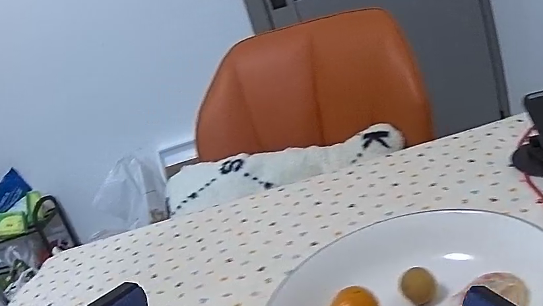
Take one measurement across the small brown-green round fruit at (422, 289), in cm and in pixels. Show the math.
True size ≈ 2.9 cm
Edge pixels: (404, 271), (433, 300)
Size in the image = √((433 − 404)² + (300 − 271)²) = 41 px
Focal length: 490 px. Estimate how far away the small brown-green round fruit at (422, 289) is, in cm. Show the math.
Depth = focal length × true size / size in the image = 490 × 2.9 / 41 = 34.7 cm
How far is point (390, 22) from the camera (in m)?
0.824
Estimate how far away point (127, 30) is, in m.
1.701
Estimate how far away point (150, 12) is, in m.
1.684
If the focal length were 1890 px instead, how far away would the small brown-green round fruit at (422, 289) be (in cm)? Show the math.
Depth = focal length × true size / size in the image = 1890 × 2.9 / 41 = 133.7 cm
